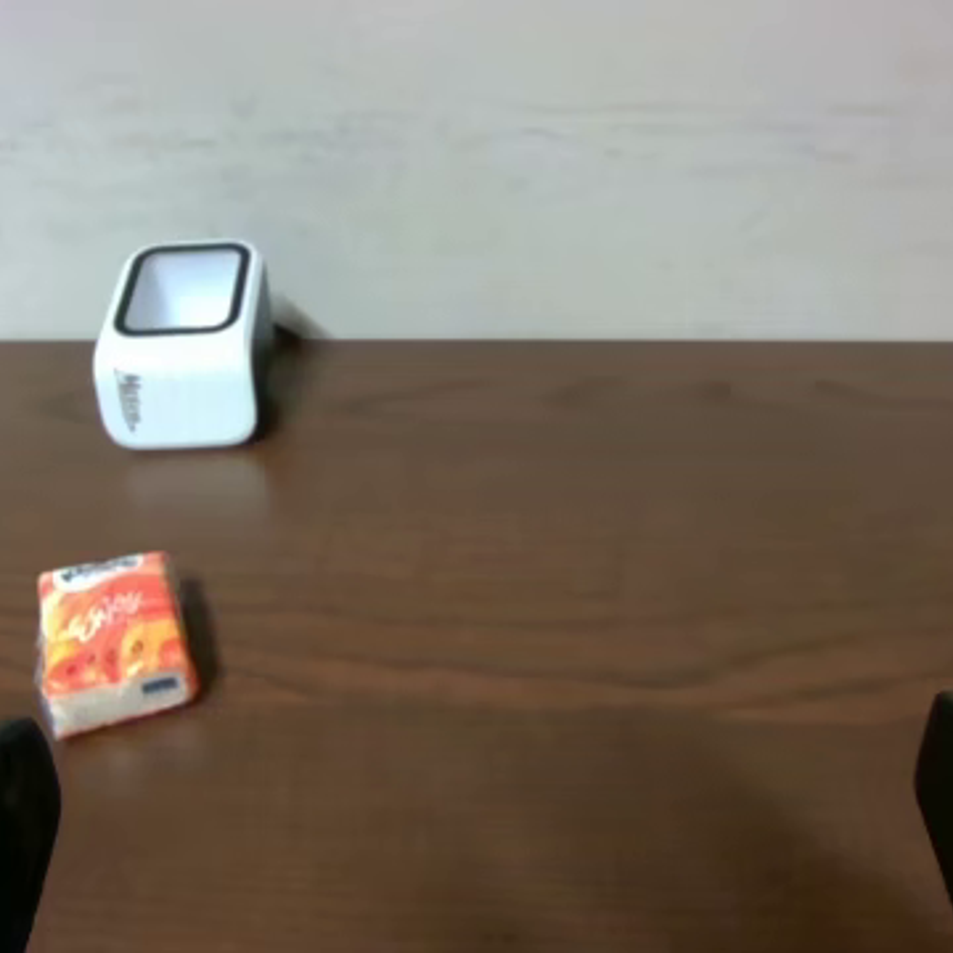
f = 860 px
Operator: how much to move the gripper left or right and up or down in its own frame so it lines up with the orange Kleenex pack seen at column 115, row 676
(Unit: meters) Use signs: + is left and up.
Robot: [0.128, -0.123]
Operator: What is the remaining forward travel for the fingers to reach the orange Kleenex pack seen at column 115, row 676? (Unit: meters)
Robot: 0.177
